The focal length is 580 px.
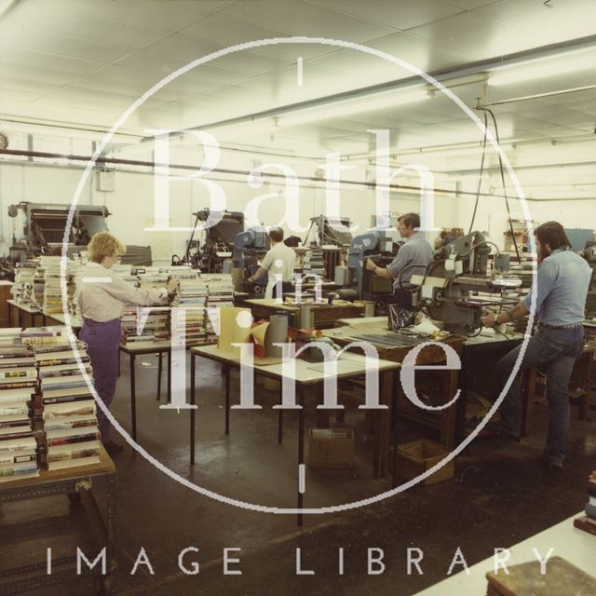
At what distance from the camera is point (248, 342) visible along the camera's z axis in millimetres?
3574

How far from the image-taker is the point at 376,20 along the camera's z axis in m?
4.57

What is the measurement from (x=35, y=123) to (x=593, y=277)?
847 centimetres

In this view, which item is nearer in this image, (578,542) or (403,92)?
(578,542)

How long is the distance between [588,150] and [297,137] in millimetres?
5544

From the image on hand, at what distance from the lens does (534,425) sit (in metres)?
4.82

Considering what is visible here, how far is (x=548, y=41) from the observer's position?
4.97 m

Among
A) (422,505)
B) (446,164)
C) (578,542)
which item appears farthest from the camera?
(446,164)

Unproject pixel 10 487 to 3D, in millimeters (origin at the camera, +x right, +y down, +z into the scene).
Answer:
(-1096, 723, 2211)

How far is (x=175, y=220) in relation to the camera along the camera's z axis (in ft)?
41.6

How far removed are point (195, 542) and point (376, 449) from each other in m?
1.31

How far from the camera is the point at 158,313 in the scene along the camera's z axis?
4.41 meters

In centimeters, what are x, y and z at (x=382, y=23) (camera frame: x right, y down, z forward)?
(68, -220, 465)

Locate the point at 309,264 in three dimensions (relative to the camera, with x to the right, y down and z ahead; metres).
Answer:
(0.18, -0.50, 8.75)

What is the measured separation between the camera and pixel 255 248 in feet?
27.8

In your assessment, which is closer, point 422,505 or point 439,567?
point 439,567

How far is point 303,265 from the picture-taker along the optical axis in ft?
28.3

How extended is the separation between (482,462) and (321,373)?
61.8 inches

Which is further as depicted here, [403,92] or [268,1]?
[403,92]

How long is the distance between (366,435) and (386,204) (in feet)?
40.2

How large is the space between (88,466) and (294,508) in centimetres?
131

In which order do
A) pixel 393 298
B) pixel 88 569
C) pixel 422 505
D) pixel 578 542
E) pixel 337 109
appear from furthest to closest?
1. pixel 337 109
2. pixel 393 298
3. pixel 422 505
4. pixel 88 569
5. pixel 578 542

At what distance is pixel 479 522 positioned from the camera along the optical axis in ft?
10.5
